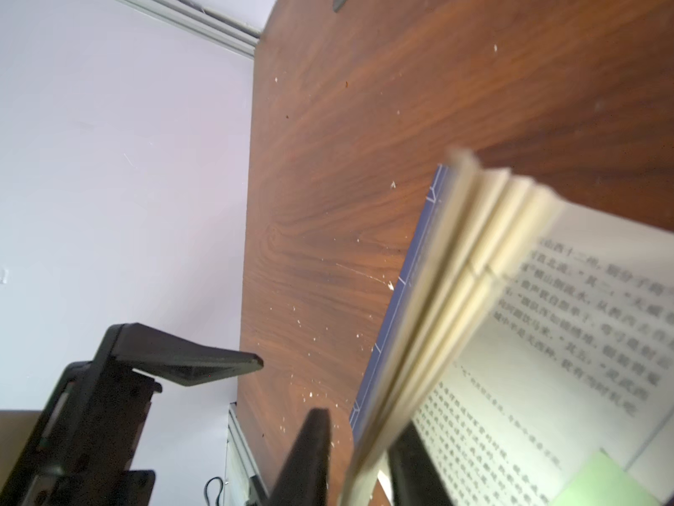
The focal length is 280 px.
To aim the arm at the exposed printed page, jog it 8.5 cm right and 1.0 cm up.
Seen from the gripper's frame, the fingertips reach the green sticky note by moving 8.6 cm right, 2.4 cm down and 0.6 cm back.
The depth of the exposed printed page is 10.3 cm.
